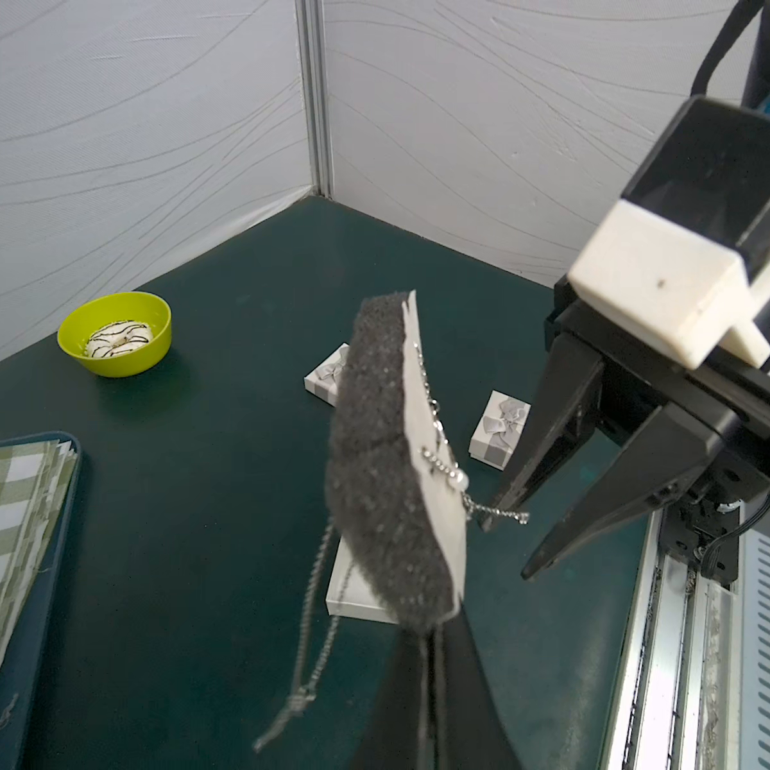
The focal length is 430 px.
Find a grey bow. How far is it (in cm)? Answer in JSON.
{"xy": [502, 426], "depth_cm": 46.8}
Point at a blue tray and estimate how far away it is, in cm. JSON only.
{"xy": [32, 634], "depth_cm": 33.1}
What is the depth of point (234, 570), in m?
0.382
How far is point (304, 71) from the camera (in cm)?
76.2
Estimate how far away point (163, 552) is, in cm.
38.7
